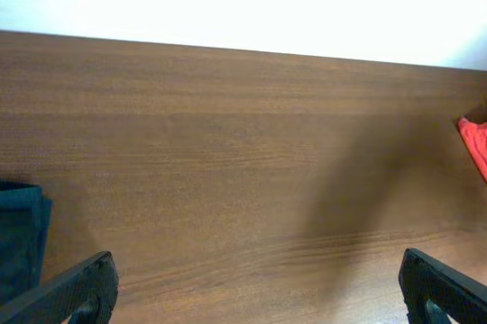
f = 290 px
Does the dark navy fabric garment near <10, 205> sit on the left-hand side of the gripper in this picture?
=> Yes
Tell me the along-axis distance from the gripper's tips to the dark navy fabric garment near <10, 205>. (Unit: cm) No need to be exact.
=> 20 cm
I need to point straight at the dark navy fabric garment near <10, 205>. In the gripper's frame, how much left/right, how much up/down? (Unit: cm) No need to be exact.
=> 28 cm to the left; 11 cm down
